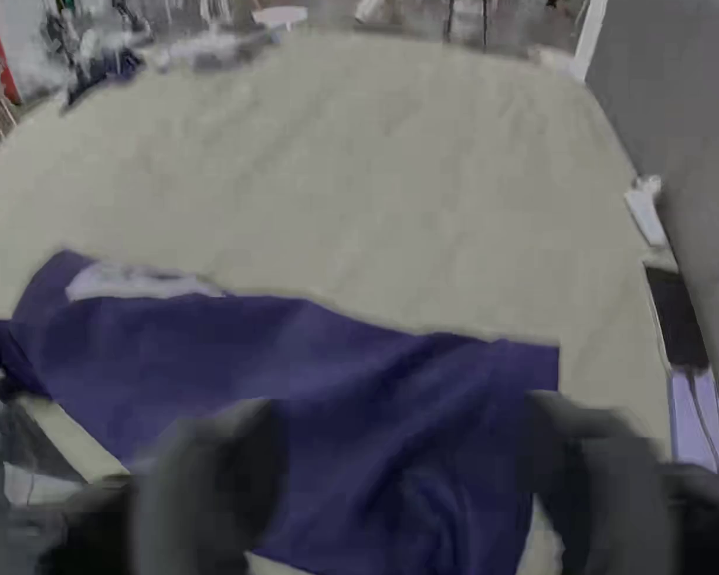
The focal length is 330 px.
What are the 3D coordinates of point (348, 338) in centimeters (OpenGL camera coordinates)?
(-1.0, -4.4, -28.5)

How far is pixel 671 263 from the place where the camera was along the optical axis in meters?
0.331

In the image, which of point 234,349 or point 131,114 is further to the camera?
point 131,114

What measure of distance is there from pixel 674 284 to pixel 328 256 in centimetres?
45.1

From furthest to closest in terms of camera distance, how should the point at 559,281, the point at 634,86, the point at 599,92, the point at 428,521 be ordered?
the point at 599,92 > the point at 634,86 > the point at 559,281 > the point at 428,521

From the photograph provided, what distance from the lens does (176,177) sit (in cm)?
45.7

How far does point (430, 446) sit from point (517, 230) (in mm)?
276

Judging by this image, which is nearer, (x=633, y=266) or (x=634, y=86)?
(x=633, y=266)

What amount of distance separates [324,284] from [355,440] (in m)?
0.159

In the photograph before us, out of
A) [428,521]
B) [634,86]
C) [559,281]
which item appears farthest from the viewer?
[634,86]

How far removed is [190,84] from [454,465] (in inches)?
37.19

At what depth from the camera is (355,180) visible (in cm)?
43.3

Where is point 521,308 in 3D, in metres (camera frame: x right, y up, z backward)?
(0.164, -0.024, -0.314)

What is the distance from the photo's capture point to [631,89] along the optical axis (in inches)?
16.69

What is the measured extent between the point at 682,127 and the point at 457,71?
569mm

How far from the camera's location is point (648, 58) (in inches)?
13.53

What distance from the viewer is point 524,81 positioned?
2.260 feet

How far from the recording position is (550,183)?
0.431m

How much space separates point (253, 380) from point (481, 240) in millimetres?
286

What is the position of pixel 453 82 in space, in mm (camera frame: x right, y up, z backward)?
(207, 472, -650)

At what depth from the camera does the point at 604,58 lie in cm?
52.4

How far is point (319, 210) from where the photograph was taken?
0.402 m

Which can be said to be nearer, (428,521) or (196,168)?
(428,521)
